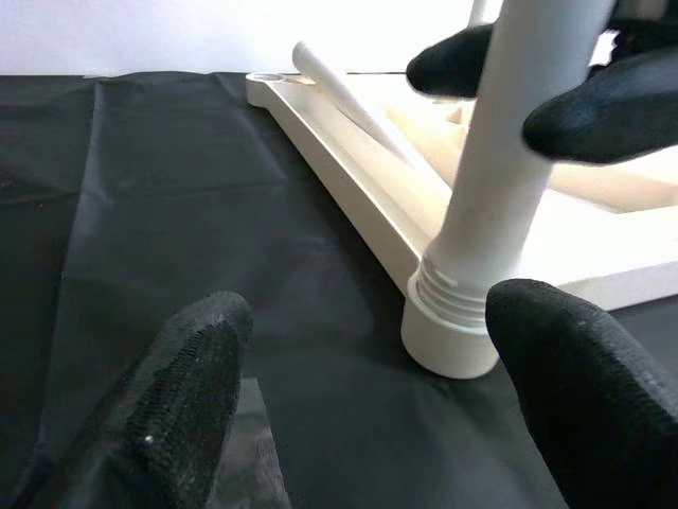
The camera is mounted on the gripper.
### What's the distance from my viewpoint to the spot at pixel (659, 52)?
12.1 centimeters

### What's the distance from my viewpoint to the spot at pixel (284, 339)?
22.1 centimeters

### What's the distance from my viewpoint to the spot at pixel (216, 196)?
34.1 centimeters

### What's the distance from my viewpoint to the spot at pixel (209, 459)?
7.1 centimeters

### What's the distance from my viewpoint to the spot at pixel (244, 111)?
51.5 centimeters

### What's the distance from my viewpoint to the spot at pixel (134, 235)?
28.7 centimeters

